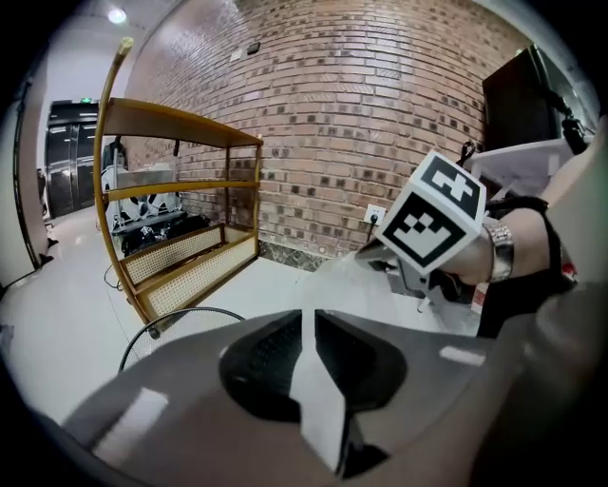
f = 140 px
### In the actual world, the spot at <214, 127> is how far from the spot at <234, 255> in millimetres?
537 millimetres

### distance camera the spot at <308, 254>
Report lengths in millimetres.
794 millimetres

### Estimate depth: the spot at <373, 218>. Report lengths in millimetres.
636 millimetres

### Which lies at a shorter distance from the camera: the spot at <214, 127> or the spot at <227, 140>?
the spot at <214, 127>

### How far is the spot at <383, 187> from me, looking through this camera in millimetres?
588 millimetres

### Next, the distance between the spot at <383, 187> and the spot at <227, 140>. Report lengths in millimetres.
750 millimetres

